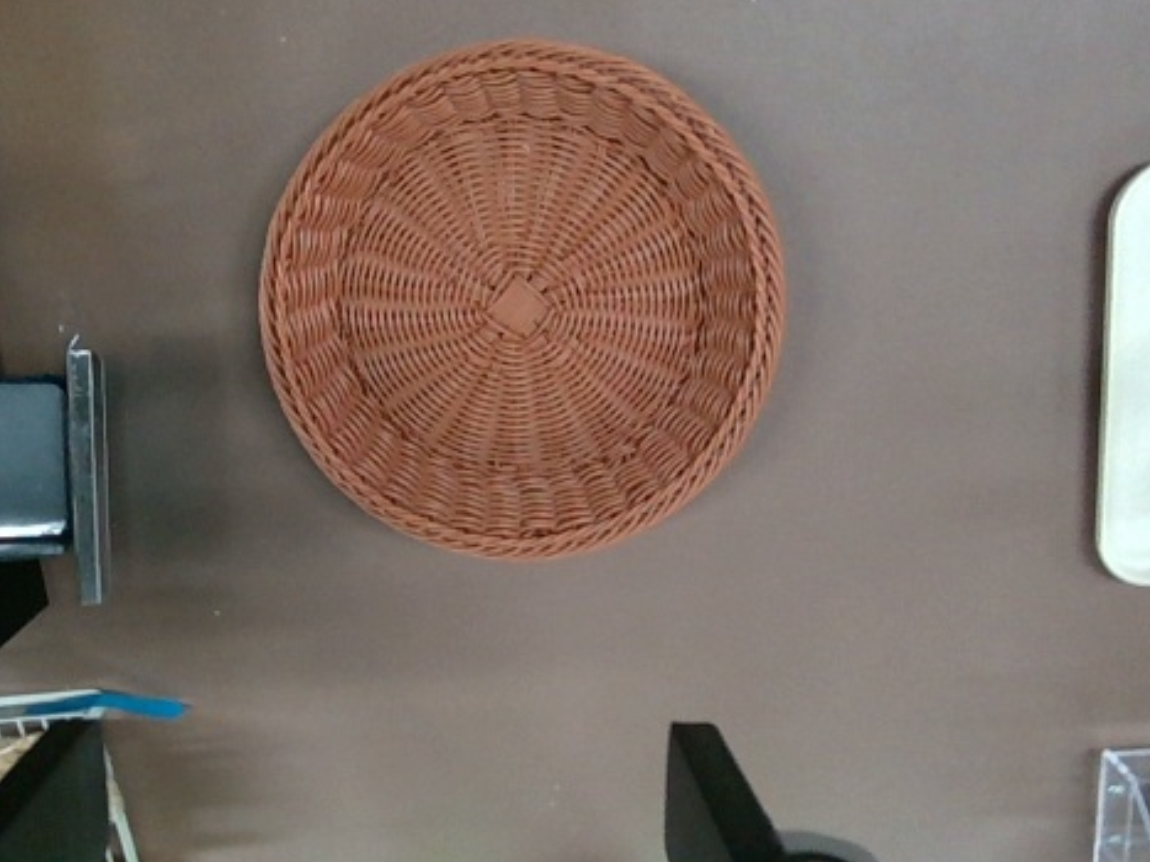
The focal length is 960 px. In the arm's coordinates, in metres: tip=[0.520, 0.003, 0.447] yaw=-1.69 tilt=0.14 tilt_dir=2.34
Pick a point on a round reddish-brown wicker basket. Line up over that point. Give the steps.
Round reddish-brown wicker basket: pixel (525, 294)
Going straight down, the gripper lands at: (501, 325)
Gap right in the picture ≈ 0.014 m
Gap up in the picture ≈ 0.019 m
Picture right, in the arm's axes = (cos(yaw), sin(yaw)) = (cos(-1.69), sin(-1.69)) = (-0.119, -0.993)
Picture up, in the arm's axes = (-sin(yaw), cos(yaw)) = (0.993, -0.119)
Move = gap right × picture right + gap up × picture up = 0.014 × (-0.119, -0.993) + 0.019 × (0.993, -0.119) = (0.017, -0.016) m
New position = tip + move = (0.520, 0.003) + (0.017, -0.016) = (0.537, -0.013) m
Length of the move = √(0.017² + (-0.016)²) = 0.023 m
Already lined up (within 0.02 m)? 0.023 ≥ 0.02, so no
